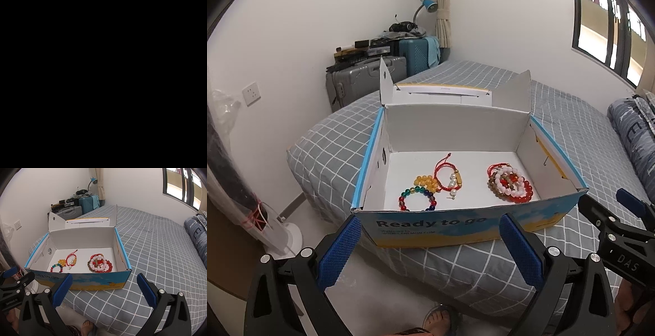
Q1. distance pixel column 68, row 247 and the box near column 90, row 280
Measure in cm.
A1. 27.9

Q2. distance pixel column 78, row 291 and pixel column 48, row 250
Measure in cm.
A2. 25.6

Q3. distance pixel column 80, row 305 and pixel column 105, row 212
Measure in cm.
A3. 105.8

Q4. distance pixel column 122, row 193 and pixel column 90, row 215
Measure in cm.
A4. 67.6

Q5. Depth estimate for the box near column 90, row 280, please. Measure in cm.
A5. 19.7

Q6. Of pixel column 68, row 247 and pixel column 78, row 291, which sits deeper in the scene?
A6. pixel column 68, row 247

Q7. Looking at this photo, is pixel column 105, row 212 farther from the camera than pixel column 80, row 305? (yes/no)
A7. Yes

